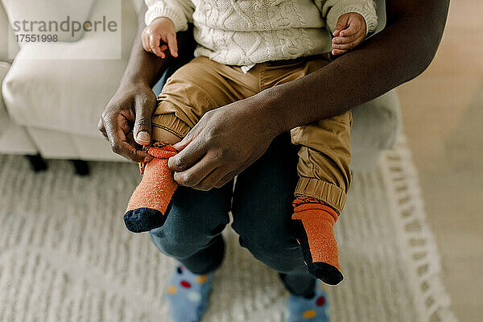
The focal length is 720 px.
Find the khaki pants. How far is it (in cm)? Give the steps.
Location: (237, 86)
Endpoints: (175, 73), (348, 160)
Size in pixels = sqrt((348 - 175)**2 + (160 - 73)**2) = 194 px
Real size ~ 28.5 cm
Depth = focal length * real size / size in pixels = 720 * 28.5 / 194 = 105.8 cm
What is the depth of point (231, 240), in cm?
140.1
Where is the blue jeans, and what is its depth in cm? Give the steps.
Location: (249, 218)
Endpoints: (154, 244), (291, 202)
Size in pixels = sqrt((291 - 154)**2 + (244 - 202)**2) = 143 px
Real size ~ 21.5 cm
Depth = focal length * real size / size in pixels = 720 * 21.5 / 143 = 108.3 cm
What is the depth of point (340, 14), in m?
1.04
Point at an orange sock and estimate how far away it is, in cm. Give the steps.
Location: (152, 191)
Endpoints: (139, 232), (166, 143)
Size in pixels = sqrt((166 - 139)**2 + (232 - 143)**2) = 93 px
Real size ~ 12.7 cm
Depth = focal length * real size / size in pixels = 720 * 12.7 / 93 = 98.3 cm
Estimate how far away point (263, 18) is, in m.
1.06
